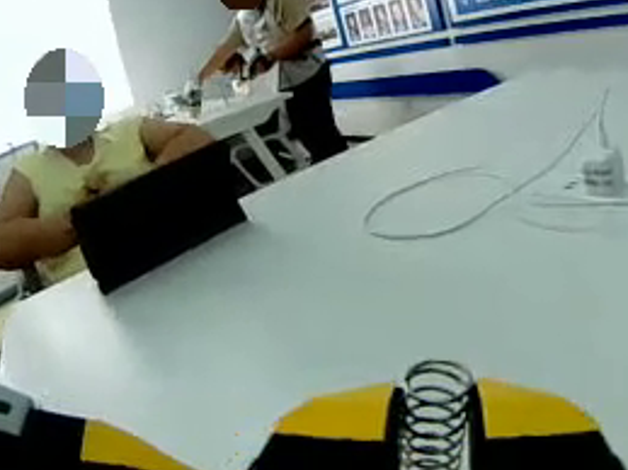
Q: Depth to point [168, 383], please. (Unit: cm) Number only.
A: 38.5
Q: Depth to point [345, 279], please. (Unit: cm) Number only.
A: 46.0
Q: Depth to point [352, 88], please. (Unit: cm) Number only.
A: 409.0
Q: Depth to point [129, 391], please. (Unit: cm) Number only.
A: 38.8
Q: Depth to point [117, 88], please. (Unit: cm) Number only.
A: 423.4
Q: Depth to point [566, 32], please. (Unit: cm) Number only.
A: 213.8
